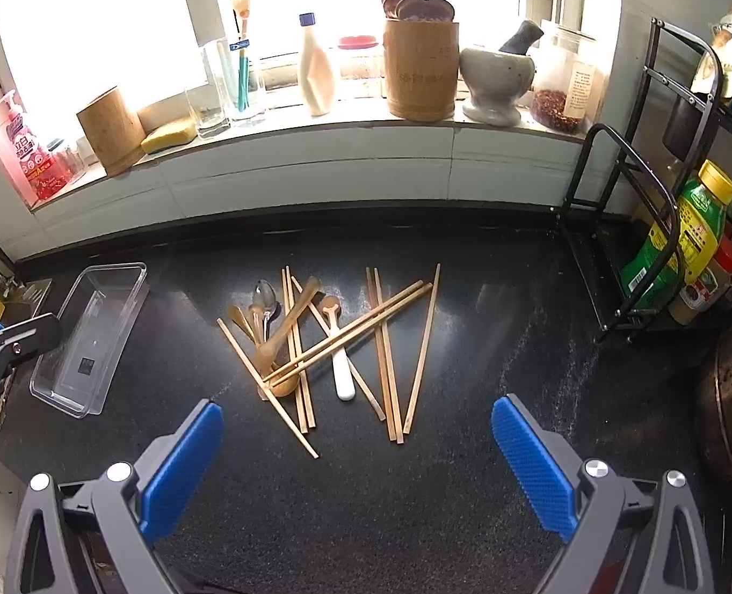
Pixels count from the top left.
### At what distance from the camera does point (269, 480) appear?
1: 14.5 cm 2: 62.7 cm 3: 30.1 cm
3

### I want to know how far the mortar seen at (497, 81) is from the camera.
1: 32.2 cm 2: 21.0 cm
1

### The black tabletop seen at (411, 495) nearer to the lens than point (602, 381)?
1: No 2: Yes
2

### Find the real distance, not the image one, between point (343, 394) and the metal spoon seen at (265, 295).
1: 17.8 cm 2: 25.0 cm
1

